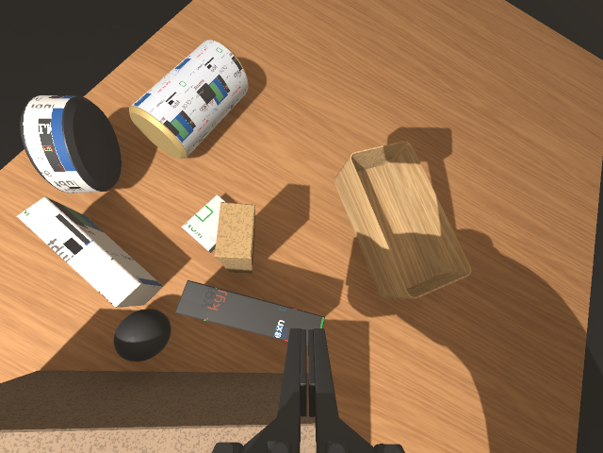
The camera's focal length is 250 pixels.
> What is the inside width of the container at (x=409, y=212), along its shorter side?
8 cm
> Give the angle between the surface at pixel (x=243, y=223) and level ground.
0°
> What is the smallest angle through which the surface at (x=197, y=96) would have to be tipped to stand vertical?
56°
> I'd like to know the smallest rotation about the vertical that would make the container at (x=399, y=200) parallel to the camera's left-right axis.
70°
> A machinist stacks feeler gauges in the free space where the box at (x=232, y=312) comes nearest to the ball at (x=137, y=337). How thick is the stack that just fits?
2 cm
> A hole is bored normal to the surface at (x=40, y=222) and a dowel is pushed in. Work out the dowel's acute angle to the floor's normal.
0°
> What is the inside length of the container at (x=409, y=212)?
16 cm
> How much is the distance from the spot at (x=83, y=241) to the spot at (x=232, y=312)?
14 cm
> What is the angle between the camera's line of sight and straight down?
19°
